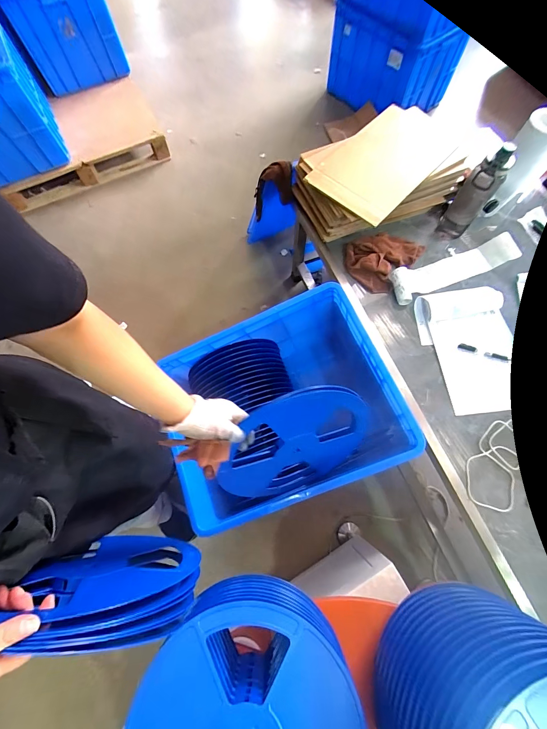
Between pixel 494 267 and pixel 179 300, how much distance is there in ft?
4.13

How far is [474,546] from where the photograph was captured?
3.236ft

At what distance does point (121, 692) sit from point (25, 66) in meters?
2.83

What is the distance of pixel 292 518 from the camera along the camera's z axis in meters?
1.08

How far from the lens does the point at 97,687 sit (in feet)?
3.05

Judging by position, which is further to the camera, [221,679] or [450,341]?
[450,341]

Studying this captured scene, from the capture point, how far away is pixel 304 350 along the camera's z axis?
3.684ft

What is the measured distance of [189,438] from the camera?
1.551 ft

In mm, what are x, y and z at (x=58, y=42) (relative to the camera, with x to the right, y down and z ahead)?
(-1146, -1715, 1580)

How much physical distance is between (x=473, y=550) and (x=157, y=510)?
104.3cm

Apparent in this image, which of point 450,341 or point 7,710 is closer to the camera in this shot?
point 450,341

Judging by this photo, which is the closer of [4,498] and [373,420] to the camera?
[4,498]

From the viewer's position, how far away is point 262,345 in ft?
3.00

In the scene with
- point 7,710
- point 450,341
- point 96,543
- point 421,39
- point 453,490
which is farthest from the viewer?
point 421,39

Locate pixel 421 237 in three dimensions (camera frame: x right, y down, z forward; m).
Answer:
(0.460, -0.397, 0.925)

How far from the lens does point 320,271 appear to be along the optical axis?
51.22 inches

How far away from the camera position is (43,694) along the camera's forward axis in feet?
2.99

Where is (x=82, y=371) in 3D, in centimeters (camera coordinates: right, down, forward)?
(-23.3, 0.9, 36.2)

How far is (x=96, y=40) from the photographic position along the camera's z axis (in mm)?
1586

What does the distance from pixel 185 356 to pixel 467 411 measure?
0.77m

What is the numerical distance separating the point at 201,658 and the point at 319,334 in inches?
33.39

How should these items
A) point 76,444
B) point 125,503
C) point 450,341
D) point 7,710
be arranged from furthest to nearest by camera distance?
1. point 7,710
2. point 450,341
3. point 125,503
4. point 76,444

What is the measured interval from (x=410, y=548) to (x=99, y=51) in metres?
2.79
